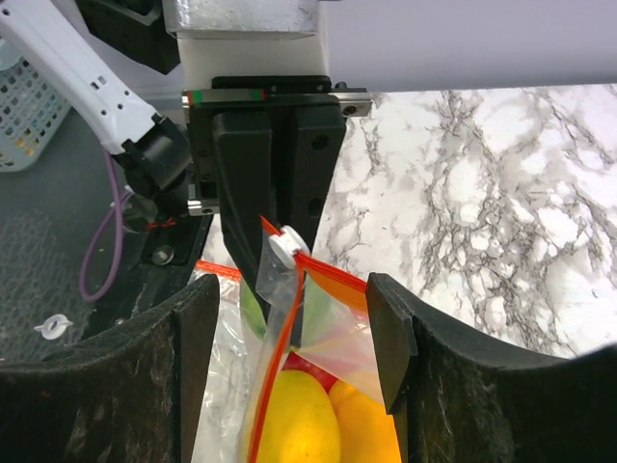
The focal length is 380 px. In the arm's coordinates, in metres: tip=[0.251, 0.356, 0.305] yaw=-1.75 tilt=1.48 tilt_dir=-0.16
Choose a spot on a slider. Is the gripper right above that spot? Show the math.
Slider: pixel (286, 243)
Where the gripper would land: (295, 286)
Gap right in the picture ≈ -0.002 m
Gap up in the picture ≈ 0.015 m
Picture right, in the arm's axes = (cos(yaw), sin(yaw)) = (cos(-1.75), sin(-1.75)) = (-0.178, -0.984)
Picture up, in the arm's axes = (-sin(yaw), cos(yaw)) = (0.984, -0.178)
Move = gap right × picture right + gap up × picture up = -0.002 × (-0.178, -0.984) + 0.015 × (0.984, -0.178) = (0.015, -0.001) m
New position = tip + move = (0.251, 0.356) + (0.015, -0.001) = (0.266, 0.355) m
Length of the move = √(0.015² + (-0.001)²) = 0.015 m
Lined up (within 0.02 m)? 0.015 < 0.02, so yes
